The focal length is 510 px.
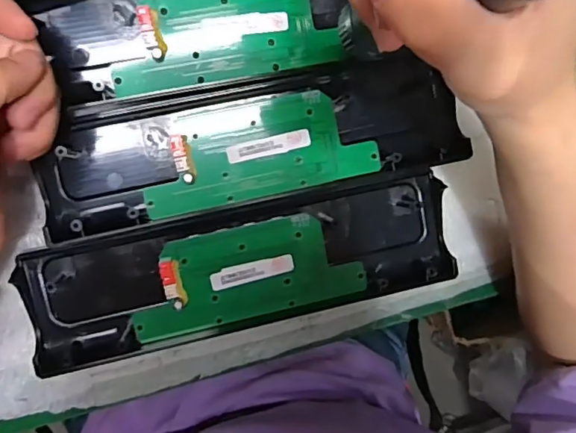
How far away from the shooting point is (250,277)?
0.298m

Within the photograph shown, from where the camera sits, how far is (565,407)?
0.935 ft

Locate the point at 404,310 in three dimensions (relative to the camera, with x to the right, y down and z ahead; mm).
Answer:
(76, 62, 331)

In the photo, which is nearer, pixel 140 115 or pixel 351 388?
pixel 140 115

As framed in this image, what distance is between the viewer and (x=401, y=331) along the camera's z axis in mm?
578

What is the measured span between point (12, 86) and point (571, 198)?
0.244 meters

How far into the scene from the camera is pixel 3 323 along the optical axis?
28.8cm

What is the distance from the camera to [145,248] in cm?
29.2

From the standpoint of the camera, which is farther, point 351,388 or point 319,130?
point 351,388

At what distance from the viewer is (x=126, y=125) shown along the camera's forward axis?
29.1 centimetres

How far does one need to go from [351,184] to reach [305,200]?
1.15 inches

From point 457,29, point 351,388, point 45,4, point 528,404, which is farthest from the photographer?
point 351,388

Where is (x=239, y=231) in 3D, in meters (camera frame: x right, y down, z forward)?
(-0.028, 0.009, 0.294)

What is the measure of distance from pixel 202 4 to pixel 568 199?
0.211 metres

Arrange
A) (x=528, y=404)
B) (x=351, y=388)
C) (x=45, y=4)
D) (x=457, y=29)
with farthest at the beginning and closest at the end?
(x=351, y=388), (x=528, y=404), (x=45, y=4), (x=457, y=29)

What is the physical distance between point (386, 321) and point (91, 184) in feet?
0.658

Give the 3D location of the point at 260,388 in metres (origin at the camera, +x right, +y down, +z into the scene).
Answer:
(-0.022, 0.134, 0.394)

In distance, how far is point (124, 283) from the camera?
292 mm

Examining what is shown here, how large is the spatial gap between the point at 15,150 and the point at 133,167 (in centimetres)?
6.9

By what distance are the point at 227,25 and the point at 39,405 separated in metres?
0.246

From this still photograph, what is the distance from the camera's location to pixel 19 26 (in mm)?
224

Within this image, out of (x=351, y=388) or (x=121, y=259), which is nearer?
(x=121, y=259)

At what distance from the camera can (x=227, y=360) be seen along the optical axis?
1.037ft
